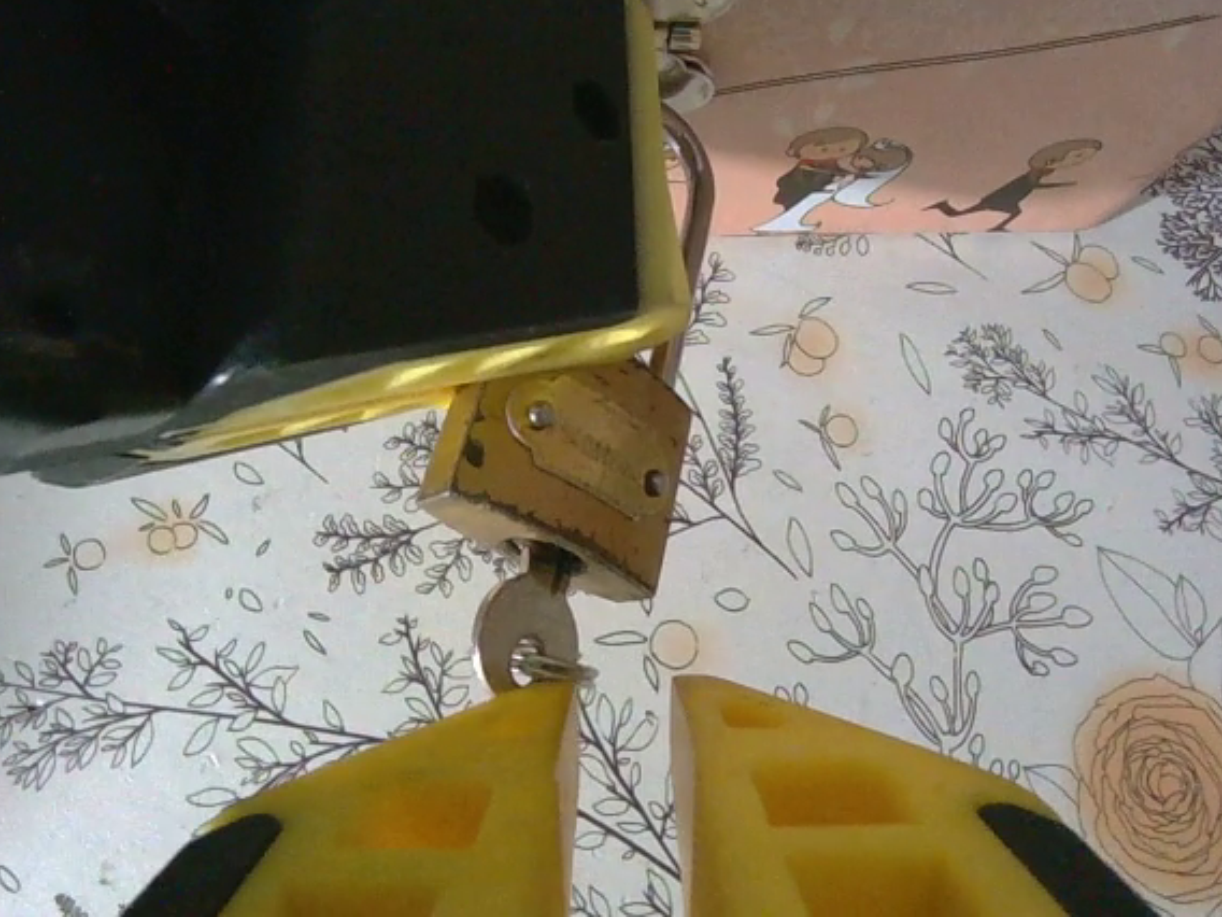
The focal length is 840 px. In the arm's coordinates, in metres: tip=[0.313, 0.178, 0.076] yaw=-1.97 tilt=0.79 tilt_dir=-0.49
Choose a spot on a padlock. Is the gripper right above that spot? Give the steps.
Padlock: at (564, 476)
Going straight down, the gripper lands at: (591, 714)
Error right in the picture ≈ -0.007 m
Error up in the picture ≈ 0.024 m
Picture right, in the arm's axes = (cos(yaw), sin(yaw)) = (cos(-1.97), sin(-1.97)) = (-0.389, -0.921)
Picture up, in the arm's axes = (-sin(yaw), cos(yaw)) = (0.921, -0.389)
Move = error right * picture right + error up * picture up = -0.007 * (-0.389, -0.921) + 0.024 * (0.921, -0.389) = (0.025, -0.003) m
Target = tip + move = (0.313, 0.178) + (0.025, -0.003) = (0.338, 0.175) m
Length of the move = sqrt(0.025^2 + (-0.003)^2) = 0.025 m
Lined up (within 0.02 m)? 0.025 >= 0.02, so no
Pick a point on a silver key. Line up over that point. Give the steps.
Silver key: at (528, 638)
Going straight down, the gripper lands at: (591, 714)
Error right in the picture ≈ -0.010 m
Error up in the picture ≈ 0.009 m
Picture right, in the arm's axes = (cos(yaw), sin(yaw)) = (cos(-1.97), sin(-1.97)) = (-0.389, -0.921)
Picture up, in the arm's axes = (-sin(yaw), cos(yaw)) = (0.921, -0.389)
Move = error right * picture right + error up * picture up = -0.010 * (-0.389, -0.921) + 0.009 * (0.921, -0.389) = (0.012, 0.006) m
Target = tip + move = (0.313, 0.178) + (0.012, 0.006) = (0.325, 0.184) m
Length of the move = sqrt(0.012^2 + 0.006^2) = 0.013 m
Lined up before the move (within 0.02 m)? 0.013 < 0.02, so yes
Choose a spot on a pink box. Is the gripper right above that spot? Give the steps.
Pink box: at (932, 37)
Going straight down, the gripper lands at: (591, 714)
Error right in the picture ≈ 0.049 m
Error up in the picture ≈ 0.095 m
Picture right, in the arm's axes = (cos(yaw), sin(yaw)) = (cos(-1.97), sin(-1.97)) = (-0.389, -0.921)
Picture up, in the arm's axes = (-sin(yaw), cos(yaw)) = (0.921, -0.389)
Move = error right * picture right + error up * picture up = 0.049 * (-0.389, -0.921) + 0.095 * (0.921, -0.389) = (0.068, -0.082) m
Target = tip + move = (0.313, 0.178) + (0.068, -0.082) = (0.381, 0.096) m
Length of the move = sqrt(0.068^2 + (-0.082)^2) = 0.107 m
Lined up (within 0.02 m)? 0.107 >= 0.02, so no
